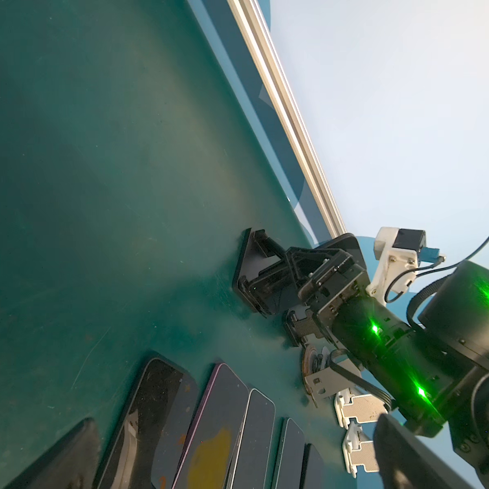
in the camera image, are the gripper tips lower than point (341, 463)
No.
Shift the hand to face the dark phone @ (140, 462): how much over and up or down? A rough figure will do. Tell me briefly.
Correction is 78 mm to the left and 148 mm down.
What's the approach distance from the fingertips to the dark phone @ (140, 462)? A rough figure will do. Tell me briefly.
It's 66 mm.
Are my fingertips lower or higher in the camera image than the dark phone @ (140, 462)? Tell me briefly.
The fingertips are higher in the camera image.
